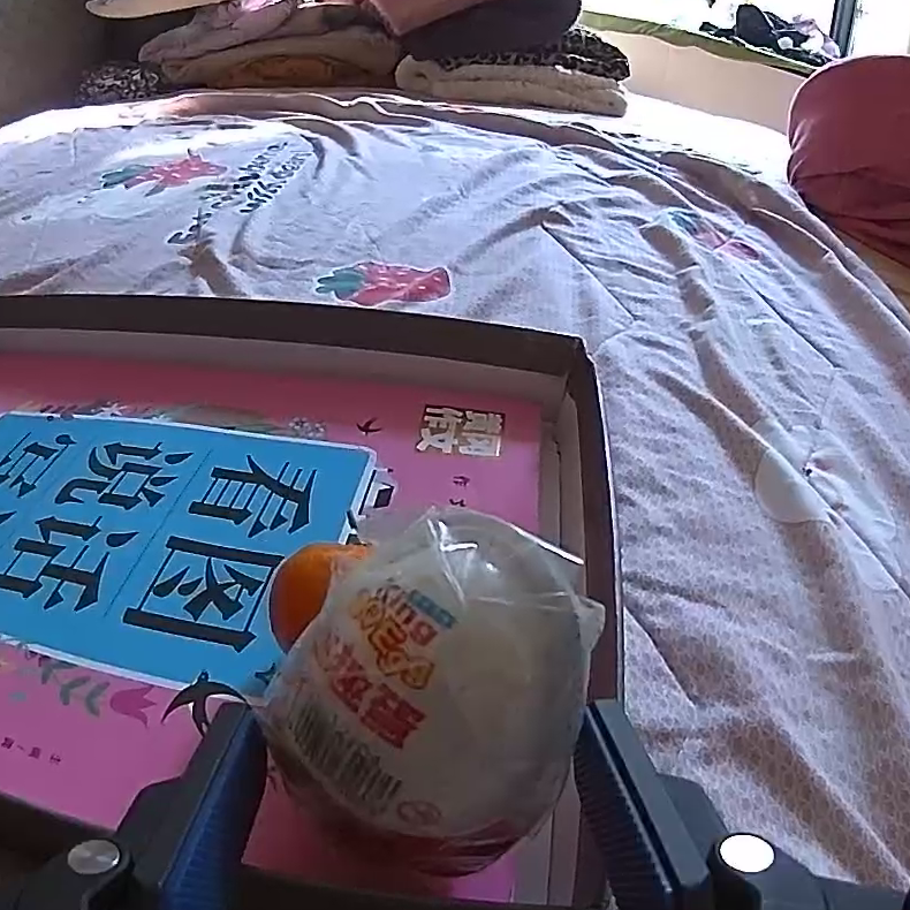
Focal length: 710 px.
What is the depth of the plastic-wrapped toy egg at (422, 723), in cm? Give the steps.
Physical size ~ 5.3 cm
Endpoints: (357, 829), (537, 537)
Apparent size = sqrt((537 - 357)**2 + (829 - 537)**2) = 343 px
Distance = focal length * physical size / apparent size = 710 * 5.3 / 343 = 11.0 cm
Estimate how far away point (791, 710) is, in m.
0.17
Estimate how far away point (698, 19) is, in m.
2.14
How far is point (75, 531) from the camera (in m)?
0.21
